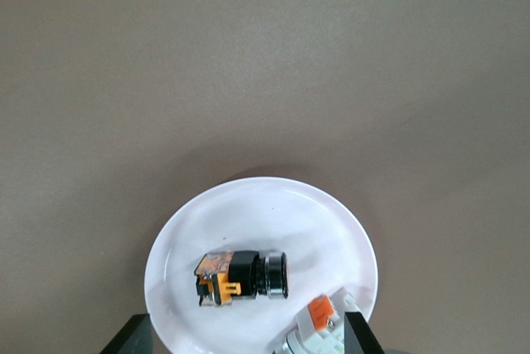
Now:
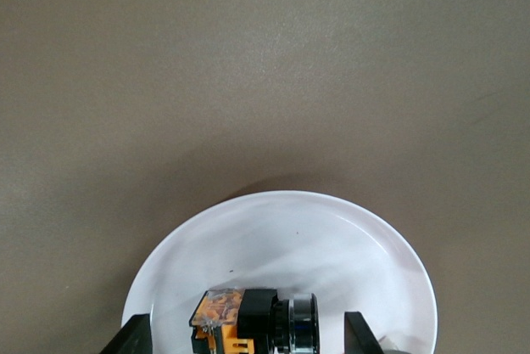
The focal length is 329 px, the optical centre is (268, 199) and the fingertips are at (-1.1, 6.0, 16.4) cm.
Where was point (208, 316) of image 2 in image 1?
[207, 268]
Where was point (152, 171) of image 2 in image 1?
[164, 164]
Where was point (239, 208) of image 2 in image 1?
[228, 191]
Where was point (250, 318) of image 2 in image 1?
[237, 269]
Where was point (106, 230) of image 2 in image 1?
[130, 209]
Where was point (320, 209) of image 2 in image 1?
[290, 191]
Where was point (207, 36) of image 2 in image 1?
[202, 66]
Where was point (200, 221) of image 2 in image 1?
[200, 200]
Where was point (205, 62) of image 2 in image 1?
[201, 85]
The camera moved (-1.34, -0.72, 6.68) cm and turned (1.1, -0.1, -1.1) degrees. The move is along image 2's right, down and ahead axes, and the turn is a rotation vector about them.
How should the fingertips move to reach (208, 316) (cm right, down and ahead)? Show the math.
In image 1: (207, 268)
Lens distortion: small
Without the rotation = (207, 268) rotated by (-1.1, 0.1, 1.1) degrees = (206, 273)
Shift in y = 273 - 316 = -43 px
Pixels from centre = 273 - 199 = 74 px
Depth = (focal length * move down - pixels from centre * move ahead) / shift = (329 * (-0.72) - 74 * 6.68) / (-43) = (-236.88 - 494.32) / (-43) = -731.2 / (-43) = 17.0 cm
Right of the camera = (x - centre x) * depth / focal length = (208 - 268) * 17.0 / 329 = -3.1 cm
Down from the camera = (y - centre y) * depth / focal length = (316 - 199) * 17.0 / 329 = 6.0 cm
From the fingertips = (right, down, depth) - fingertips = (-3.1, 6.0, 17.0) - (-1.1, 6.0, 16.4) = (-2.0, 0.0, 0.6) cm
Between the fingers? maybe
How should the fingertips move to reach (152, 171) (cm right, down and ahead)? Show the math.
In image 1: (164, 164)
Lens distortion: small
Without the rotation = (164, 164) rotated by (-1.1, 0.1, 1.1) degrees = (165, 168)
Shift in x = 165 - 152 = 13 px
Pixels from centre = 165 - 268 = -103 px
Depth = (focal length * move right - pixels from centre * move ahead) / shift = (329 * (-1.34) - (-103) * 6.68) / 13 = (-440.86 - (-688.04)) / 13 = 247.18 / 13 = 19.0 cm
Right of the camera = (x - centre x) * depth / focal length = (152 - 268) * 19.0 / 329 = -6.7 cm
Down from the camera = (y - centre y) * depth / focal length = (171 - 199) * 19.0 / 329 = -1.6 cm
From the fingertips = (right, down, depth) - fingertips = (-6.7, -1.6, 19.0) - (-1.1, 6.0, 16.4) = (-5.6, -7.6, 2.6) cm
Between the fingers? no
